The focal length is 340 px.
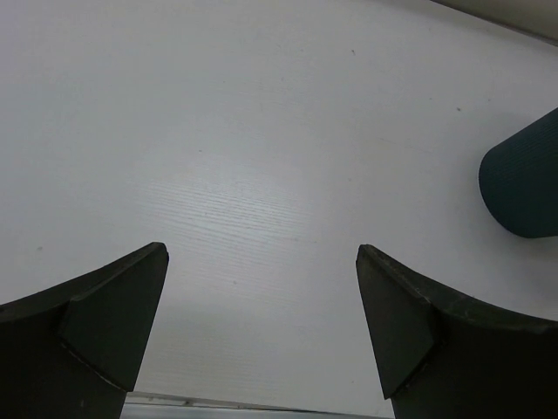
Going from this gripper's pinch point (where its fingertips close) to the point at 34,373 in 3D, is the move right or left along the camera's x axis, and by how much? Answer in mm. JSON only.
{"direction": "left", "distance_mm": 43}

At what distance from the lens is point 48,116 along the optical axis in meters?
0.415

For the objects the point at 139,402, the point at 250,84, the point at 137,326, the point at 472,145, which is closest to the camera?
the point at 137,326

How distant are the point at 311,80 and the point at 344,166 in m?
0.142

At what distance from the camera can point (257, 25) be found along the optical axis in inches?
20.38

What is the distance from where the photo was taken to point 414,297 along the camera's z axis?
3.54 inches

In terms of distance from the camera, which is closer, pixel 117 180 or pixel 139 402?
pixel 139 402

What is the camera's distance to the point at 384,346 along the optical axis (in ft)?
0.376

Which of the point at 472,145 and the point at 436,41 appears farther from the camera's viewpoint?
the point at 436,41

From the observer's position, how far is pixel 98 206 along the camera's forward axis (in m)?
0.404

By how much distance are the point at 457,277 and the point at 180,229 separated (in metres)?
0.396

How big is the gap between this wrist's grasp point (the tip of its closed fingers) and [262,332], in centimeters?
29.4

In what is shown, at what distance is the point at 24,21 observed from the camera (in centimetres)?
43.6

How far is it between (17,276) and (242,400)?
285 mm

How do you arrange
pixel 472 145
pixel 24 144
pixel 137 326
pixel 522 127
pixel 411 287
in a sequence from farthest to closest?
pixel 522 127 → pixel 472 145 → pixel 24 144 → pixel 137 326 → pixel 411 287

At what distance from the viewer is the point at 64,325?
78 mm

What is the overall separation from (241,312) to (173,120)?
26.1 cm

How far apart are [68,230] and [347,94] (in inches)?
16.77

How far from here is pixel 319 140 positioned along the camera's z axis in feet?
1.623

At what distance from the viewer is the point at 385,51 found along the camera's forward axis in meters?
0.565

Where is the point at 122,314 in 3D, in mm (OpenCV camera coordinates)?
(-48, 32, 108)

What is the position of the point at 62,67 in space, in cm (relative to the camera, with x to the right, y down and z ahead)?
(-26.9, -18.5, 43.3)

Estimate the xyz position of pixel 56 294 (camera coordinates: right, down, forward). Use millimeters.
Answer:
(-56, 21, 88)

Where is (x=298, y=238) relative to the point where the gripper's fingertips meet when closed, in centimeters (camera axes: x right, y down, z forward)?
(4.0, 1.7, 30.3)

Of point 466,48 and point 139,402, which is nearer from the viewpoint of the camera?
point 139,402

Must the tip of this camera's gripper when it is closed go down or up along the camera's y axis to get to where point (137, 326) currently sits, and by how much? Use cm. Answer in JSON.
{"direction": "down", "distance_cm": 2.3}

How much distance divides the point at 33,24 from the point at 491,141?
0.702 meters
